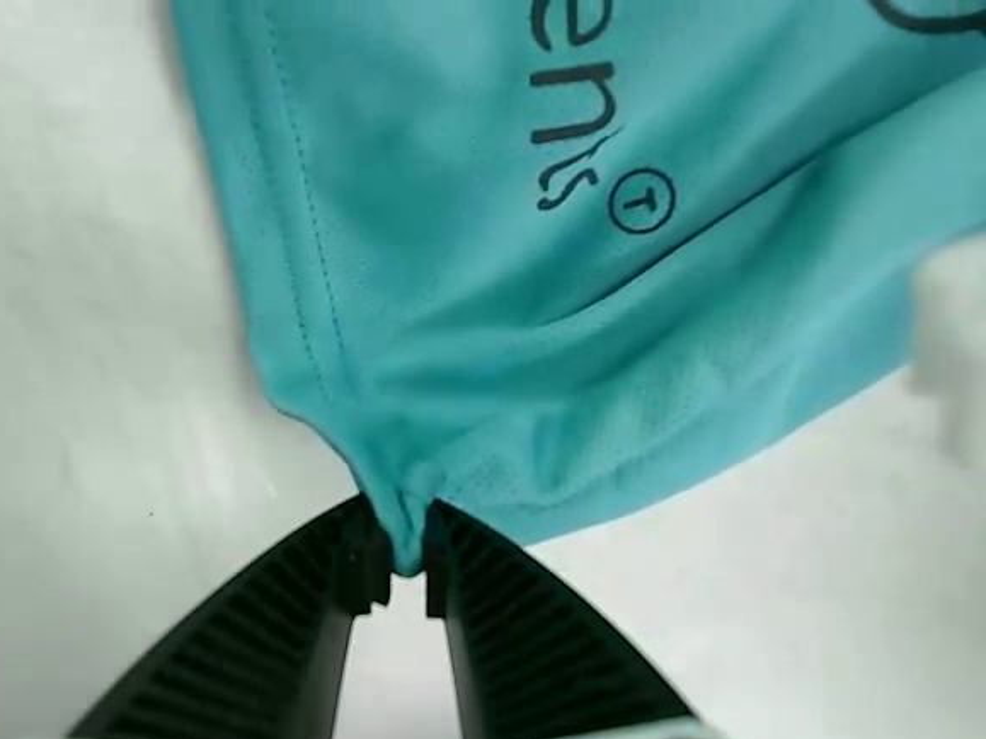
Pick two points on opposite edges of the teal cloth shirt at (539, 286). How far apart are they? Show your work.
Physical size ~ 13.0 cm
Opposite edges: (240, 286), (906, 286)
Size in pixels = 906 - 240 = 666 px
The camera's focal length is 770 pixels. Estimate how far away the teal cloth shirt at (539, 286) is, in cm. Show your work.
Depth = focal length * physical size / size in pixels = 770 * 13.0 / 666 = 15.0 cm
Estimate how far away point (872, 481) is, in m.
0.174
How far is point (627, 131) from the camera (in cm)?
13.8
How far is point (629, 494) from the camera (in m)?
0.163
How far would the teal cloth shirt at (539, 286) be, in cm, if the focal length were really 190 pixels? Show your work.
Depth = focal length * physical size / size in pixels = 190 * 13.0 / 666 = 3.7 cm
